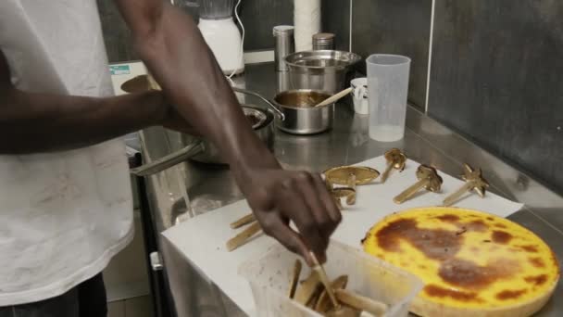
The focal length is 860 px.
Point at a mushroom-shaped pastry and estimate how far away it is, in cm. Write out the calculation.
Location: (349, 171)
Edge pixels: (324, 174), (379, 174)
Size in pixels = 379 - 324 = 55 px
Actual size ~ 11.9 cm
Depth = focal length * actual size / size in pixels = 860 * 11.9 / 55 = 186.1 cm
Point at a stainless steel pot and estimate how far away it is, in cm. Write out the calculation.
Location: (320, 69)
Edge pixels: (289, 72), (360, 59)
Size in pixels = sqrt((360 - 289)**2 + (72 - 59)**2) = 72 px
Actual size ~ 19.1 cm
Depth = focal length * actual size / size in pixels = 860 * 19.1 / 72 = 228.1 cm
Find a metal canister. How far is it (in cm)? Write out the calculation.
Location: (283, 45)
Edge pixels: (281, 70), (285, 25)
Size in pixels = sqrt((285 - 281)**2 + (70 - 25)**2) = 45 px
Actual size ~ 13.5 cm
Depth = focal length * actual size / size in pixels = 860 * 13.5 / 45 = 258.0 cm
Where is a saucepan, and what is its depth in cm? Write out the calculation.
Location: (201, 143)
Edge pixels: (131, 171), (282, 119)
Size in pixels = sqrt((282 - 131)**2 + (171 - 119)**2) = 160 px
Actual size ~ 35.7 cm
Depth = focal length * actual size / size in pixels = 860 * 35.7 / 160 = 191.9 cm
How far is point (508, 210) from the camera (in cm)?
172.5
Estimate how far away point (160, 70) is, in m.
1.538
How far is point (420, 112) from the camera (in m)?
2.088
